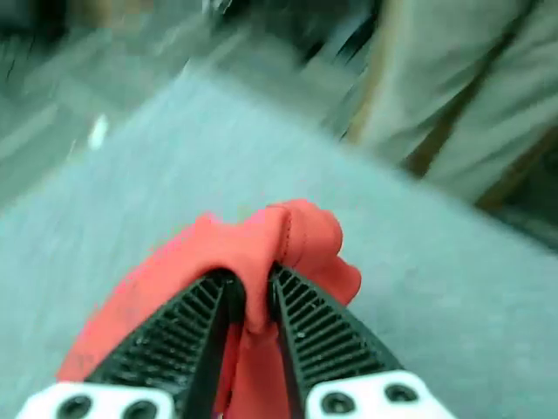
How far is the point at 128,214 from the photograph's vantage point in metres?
0.458

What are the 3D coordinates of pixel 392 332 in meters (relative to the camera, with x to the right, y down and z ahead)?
(0.113, 0.116, 0.364)

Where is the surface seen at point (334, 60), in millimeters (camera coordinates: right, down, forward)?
(259, -567, 1569)

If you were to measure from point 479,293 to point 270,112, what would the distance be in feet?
1.081

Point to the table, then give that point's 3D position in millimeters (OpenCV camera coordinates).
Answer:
(437, 305), at (159, 94, 375)

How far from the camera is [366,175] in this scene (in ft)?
1.534

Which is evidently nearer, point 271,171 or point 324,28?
point 271,171

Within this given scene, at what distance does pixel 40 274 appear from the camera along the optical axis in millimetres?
420

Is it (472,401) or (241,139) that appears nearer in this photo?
(472,401)

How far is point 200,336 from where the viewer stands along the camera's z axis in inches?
3.82

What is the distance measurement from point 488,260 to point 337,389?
0.384m

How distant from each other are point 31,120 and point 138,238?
127.5 centimetres

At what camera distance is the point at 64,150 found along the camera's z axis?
4.435 ft

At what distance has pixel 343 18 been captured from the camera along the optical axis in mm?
1703

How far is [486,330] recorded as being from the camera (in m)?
0.360

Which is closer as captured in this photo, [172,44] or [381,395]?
[381,395]

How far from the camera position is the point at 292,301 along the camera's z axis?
0.365ft

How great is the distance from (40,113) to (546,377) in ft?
5.318
